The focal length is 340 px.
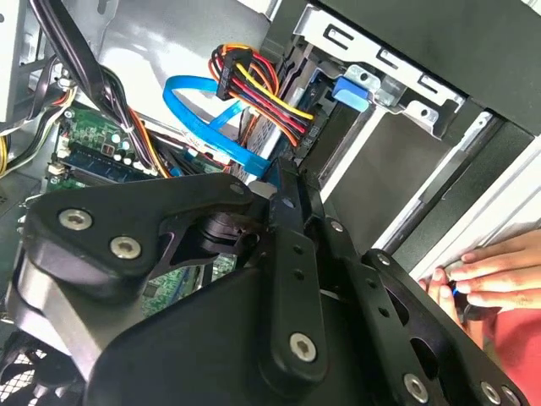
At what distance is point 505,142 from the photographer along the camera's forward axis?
0.505 ft

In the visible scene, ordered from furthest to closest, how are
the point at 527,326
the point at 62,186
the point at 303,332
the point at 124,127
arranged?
the point at 527,326
the point at 62,186
the point at 124,127
the point at 303,332

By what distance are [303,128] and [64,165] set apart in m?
0.25

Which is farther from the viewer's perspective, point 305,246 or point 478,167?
point 478,167

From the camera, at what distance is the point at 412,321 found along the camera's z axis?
10.5cm

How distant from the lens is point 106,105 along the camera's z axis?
232mm

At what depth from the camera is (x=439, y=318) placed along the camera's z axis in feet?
0.33

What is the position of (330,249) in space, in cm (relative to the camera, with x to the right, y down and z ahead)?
(2.1, 1.7, 11.4)

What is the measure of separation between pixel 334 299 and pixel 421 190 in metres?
0.10

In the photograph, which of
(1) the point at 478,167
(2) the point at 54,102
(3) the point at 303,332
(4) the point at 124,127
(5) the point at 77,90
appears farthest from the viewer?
(5) the point at 77,90

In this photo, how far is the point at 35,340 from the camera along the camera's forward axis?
0.33m

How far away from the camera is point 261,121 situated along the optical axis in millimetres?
228

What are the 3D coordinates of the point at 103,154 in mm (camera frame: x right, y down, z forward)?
(-152, -42, 306)

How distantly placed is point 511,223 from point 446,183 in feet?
1.05

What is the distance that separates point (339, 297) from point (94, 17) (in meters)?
0.24

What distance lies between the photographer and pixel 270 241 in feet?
0.31

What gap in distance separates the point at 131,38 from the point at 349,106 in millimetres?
215

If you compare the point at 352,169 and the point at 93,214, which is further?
the point at 352,169

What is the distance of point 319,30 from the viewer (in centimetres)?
13.1

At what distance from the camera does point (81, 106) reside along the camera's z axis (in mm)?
295

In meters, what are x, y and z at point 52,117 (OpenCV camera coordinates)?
(-0.187, -0.072, 0.286)

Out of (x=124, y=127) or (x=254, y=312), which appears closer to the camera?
(x=254, y=312)

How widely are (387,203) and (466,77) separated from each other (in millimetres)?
106
